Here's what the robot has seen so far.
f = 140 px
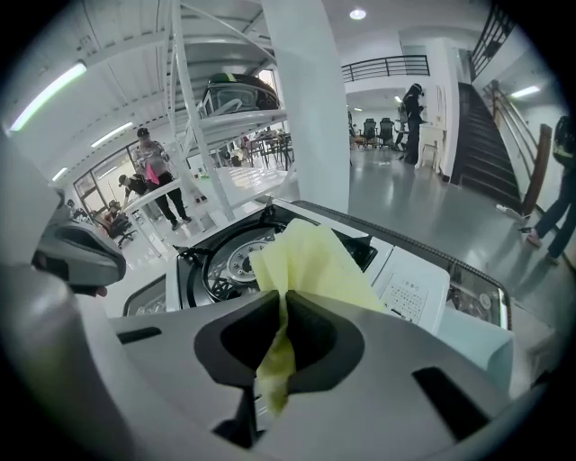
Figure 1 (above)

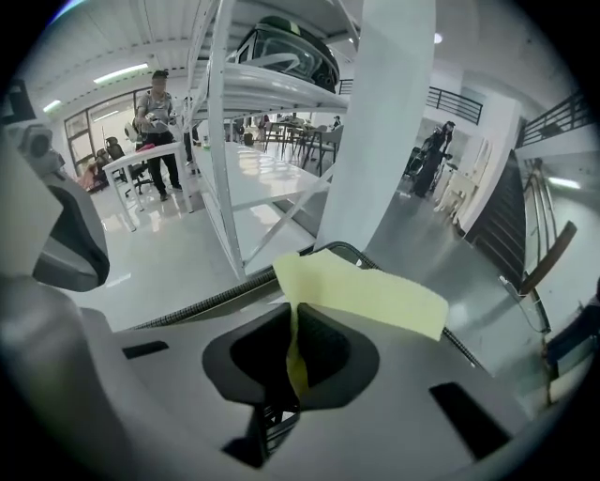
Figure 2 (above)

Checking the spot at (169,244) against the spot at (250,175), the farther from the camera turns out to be the spot at (169,244).
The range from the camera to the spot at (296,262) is 127 mm.
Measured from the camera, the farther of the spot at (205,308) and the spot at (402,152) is the spot at (402,152).
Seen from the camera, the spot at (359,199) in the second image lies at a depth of 535 mm.
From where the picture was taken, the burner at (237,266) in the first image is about 164 mm away.
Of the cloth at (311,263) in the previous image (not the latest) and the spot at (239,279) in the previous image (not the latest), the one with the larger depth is the spot at (239,279) in the previous image (not the latest).
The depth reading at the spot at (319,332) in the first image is 68 mm.
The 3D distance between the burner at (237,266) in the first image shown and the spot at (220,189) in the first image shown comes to 503 mm.
